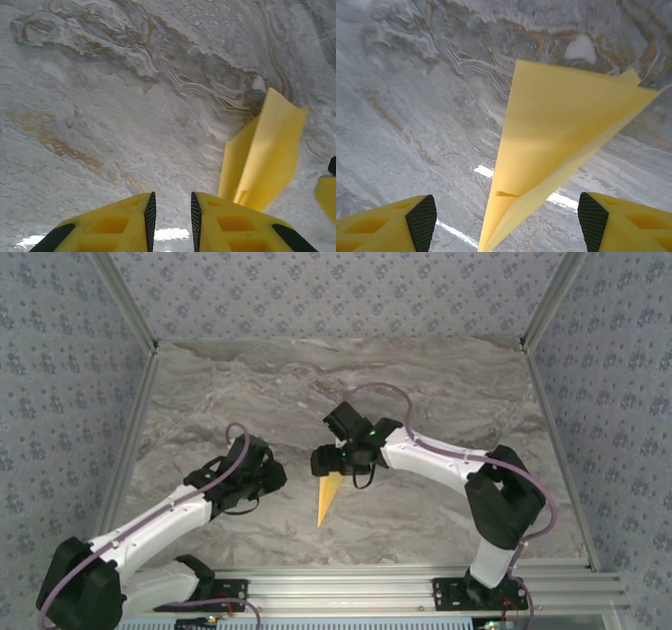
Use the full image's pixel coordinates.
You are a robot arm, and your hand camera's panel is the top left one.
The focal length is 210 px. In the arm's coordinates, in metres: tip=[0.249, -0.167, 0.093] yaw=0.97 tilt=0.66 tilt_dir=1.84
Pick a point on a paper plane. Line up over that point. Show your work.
Paper plane: at (265, 152)
Where the gripper would land: (128, 173)
Error right in the picture ≈ 0.132 m
Error up in the picture ≈ 0.013 m
Picture right, in the arm's axes = (cos(yaw), sin(yaw)) = (cos(0.97), sin(0.97)) = (0.565, 0.825)
Picture up, in the arm's axes = (-sin(yaw), cos(yaw)) = (-0.825, 0.565)
Move = error right × picture right + error up × picture up = 0.132 × (0.565, 0.825) + 0.013 × (-0.825, 0.565) = (0.064, 0.116) m
Target = tip + move = (0.249, -0.167) + (0.064, 0.116) = (0.313, -0.051) m
Distance to move = √(0.064² + 0.116²) = 0.132 m
Lined up before the move (within 0.02 m)? 0.132 ≥ 0.02, so no
